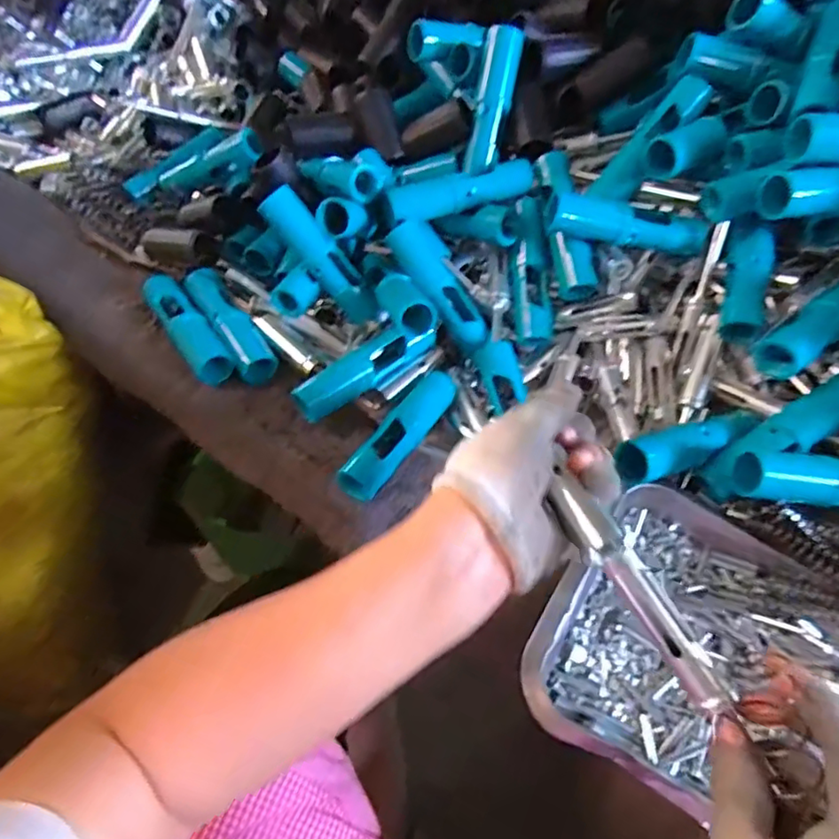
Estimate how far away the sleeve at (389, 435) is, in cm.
42.6
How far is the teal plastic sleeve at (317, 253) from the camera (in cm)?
46.2
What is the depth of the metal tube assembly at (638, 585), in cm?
26.4
